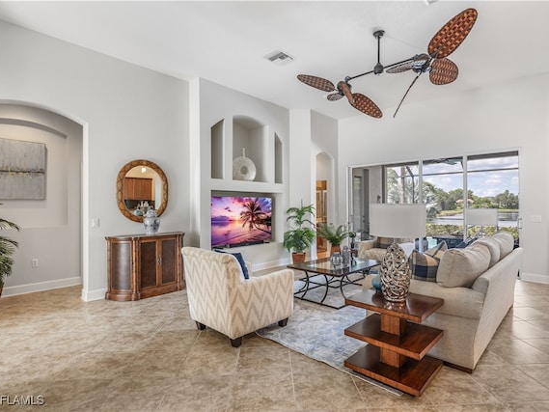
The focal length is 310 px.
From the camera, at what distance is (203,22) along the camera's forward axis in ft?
11.9

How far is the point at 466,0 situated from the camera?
10.1ft

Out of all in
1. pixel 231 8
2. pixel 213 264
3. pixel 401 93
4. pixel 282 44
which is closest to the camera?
pixel 213 264

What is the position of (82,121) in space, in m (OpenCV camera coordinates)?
(-2.57, -1.14, 4.33)

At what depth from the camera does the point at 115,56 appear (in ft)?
14.9

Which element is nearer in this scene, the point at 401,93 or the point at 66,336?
the point at 66,336

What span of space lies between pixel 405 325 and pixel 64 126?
546 cm

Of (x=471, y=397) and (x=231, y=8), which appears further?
(x=231, y=8)

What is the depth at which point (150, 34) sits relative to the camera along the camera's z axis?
12.8ft

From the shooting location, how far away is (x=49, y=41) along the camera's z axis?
4.06 m

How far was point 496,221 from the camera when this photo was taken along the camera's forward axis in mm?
4781

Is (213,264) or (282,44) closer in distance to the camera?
(213,264)

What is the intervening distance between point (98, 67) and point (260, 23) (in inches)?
94.7

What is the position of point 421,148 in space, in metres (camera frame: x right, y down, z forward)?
(2.99, -1.18, 6.29)

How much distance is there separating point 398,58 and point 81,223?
5.48 metres

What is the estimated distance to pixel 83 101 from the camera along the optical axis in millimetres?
4307

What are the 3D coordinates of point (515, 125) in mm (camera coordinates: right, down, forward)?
(4048, -1343, 5121)

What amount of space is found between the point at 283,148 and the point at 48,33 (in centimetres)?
404

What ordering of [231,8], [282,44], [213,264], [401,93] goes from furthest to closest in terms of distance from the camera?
[401,93]
[282,44]
[231,8]
[213,264]

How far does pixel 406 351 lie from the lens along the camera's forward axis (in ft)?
6.59

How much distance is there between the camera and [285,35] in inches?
152

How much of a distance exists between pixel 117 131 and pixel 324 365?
4.10 metres

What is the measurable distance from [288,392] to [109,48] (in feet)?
15.2
